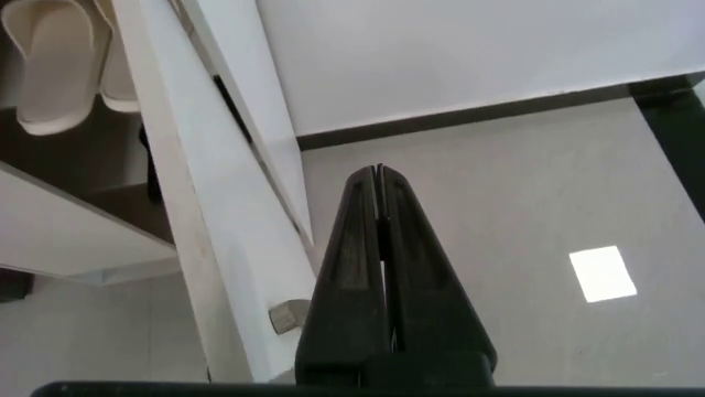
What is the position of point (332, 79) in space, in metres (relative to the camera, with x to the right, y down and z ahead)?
(-0.041, -0.255, 0.781)

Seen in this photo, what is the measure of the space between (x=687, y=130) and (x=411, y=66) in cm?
81.0

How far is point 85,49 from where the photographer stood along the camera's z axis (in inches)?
15.75

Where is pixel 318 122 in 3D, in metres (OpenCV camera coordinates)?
(-0.082, -0.190, 0.916)

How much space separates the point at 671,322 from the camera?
2.674 ft

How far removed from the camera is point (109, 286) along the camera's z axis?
0.92m

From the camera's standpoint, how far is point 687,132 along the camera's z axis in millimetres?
964

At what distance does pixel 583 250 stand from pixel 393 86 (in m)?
0.61

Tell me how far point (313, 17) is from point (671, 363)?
104.0 centimetres

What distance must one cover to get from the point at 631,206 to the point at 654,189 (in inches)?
3.29

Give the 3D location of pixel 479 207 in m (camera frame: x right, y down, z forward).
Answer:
(0.332, 0.026, 0.930)

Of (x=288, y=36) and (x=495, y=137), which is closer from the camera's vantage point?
(x=288, y=36)

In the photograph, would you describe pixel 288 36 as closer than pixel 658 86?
Yes

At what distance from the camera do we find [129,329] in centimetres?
88.5

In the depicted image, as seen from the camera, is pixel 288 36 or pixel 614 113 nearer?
pixel 288 36

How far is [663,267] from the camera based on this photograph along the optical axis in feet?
2.81

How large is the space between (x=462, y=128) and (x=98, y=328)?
107.9 centimetres

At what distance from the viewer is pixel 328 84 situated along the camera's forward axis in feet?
2.59

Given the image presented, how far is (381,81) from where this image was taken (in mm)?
807

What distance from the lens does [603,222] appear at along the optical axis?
0.90 metres

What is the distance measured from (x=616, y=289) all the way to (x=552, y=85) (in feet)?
1.70
